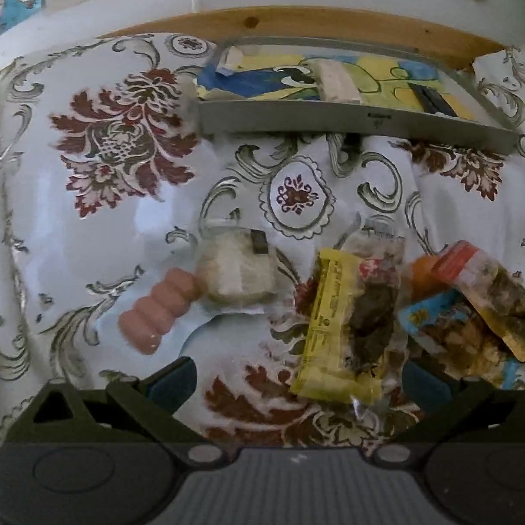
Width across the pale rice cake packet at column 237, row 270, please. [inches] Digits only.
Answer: 2.0
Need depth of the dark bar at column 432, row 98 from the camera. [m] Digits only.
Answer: 0.347
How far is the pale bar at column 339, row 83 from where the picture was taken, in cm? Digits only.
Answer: 29.6
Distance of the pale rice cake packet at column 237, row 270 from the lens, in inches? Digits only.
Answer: 7.6
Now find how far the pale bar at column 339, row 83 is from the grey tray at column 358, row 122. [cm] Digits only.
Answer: 6.6
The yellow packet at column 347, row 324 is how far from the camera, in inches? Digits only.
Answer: 7.7
